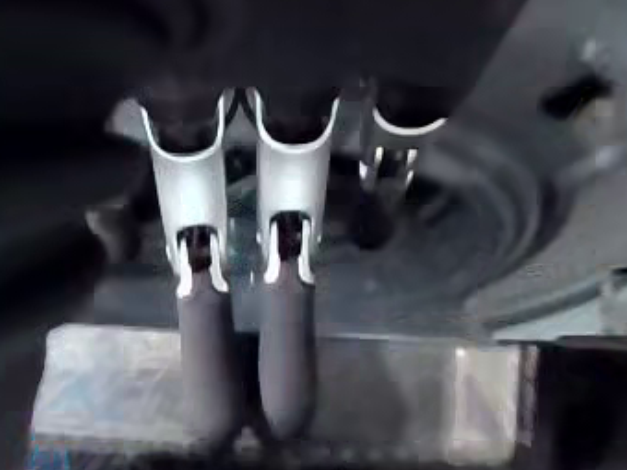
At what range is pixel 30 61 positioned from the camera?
0.185ft

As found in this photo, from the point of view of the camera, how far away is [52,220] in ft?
0.216

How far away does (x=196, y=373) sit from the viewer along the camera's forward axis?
138 mm

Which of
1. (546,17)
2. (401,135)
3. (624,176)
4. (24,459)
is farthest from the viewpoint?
(624,176)

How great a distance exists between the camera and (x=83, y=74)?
0.062 m

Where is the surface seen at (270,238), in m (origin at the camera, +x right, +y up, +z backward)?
(-0.011, -0.001, -0.143)

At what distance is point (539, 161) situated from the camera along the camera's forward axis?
11.30 inches

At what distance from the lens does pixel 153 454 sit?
13.7 centimetres

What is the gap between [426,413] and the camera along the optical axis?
0.152 metres

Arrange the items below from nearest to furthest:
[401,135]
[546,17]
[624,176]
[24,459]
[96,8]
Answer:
[96,8]
[24,459]
[401,135]
[546,17]
[624,176]

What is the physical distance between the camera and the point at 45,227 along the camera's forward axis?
2.57 inches

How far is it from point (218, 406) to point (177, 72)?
8.8 centimetres

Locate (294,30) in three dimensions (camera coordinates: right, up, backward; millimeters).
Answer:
(-3, 26, -80)

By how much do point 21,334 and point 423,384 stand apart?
4.35 inches

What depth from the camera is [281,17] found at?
77mm

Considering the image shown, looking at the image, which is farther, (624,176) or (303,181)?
(624,176)

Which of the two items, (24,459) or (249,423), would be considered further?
(249,423)

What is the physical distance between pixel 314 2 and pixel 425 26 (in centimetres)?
1.8

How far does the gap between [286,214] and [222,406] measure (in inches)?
1.94

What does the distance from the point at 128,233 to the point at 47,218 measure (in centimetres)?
13.8

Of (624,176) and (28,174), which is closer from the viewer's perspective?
(28,174)

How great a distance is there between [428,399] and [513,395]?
23 mm

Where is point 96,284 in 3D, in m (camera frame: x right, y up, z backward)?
(-0.031, -0.007, -0.080)
